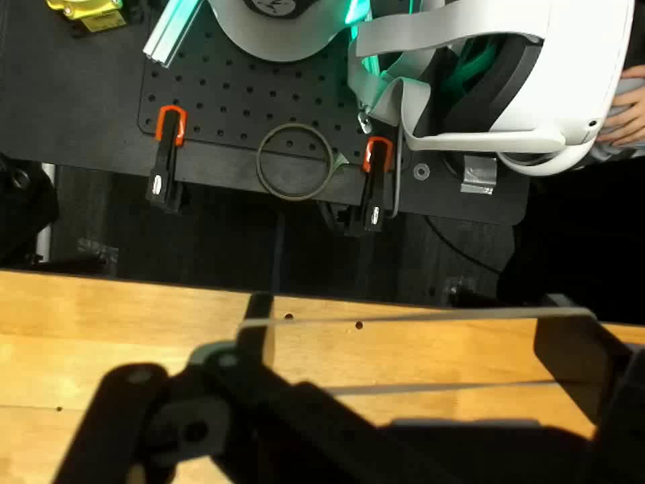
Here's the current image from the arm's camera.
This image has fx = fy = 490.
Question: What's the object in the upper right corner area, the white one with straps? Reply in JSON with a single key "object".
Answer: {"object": "VR headset"}

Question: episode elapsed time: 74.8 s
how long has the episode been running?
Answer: 74.8 s

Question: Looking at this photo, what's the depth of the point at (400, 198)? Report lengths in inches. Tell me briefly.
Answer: That's 23.8 inches.

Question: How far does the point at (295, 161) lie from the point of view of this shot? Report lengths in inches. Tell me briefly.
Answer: Approximately 23.2 inches.

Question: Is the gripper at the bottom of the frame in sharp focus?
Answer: No, the gripper in the foreground looks blurry.

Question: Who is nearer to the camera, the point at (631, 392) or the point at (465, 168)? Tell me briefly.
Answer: the point at (631, 392)

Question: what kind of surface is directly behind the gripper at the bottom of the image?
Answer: light wooden surface

